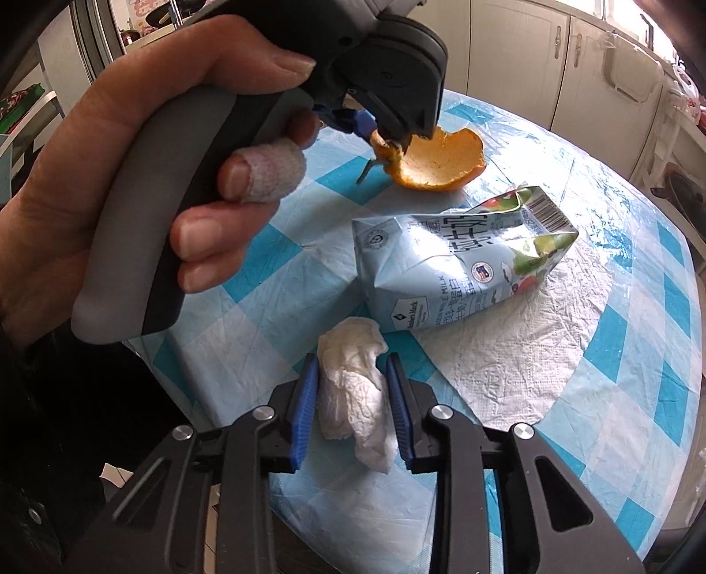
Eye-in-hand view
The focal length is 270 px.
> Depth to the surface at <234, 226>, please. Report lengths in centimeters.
7.4
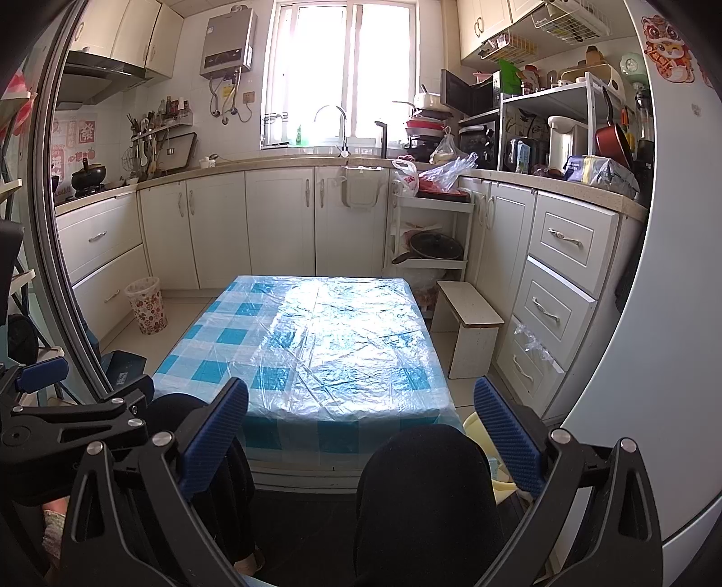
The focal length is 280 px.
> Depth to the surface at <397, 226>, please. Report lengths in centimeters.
115.0
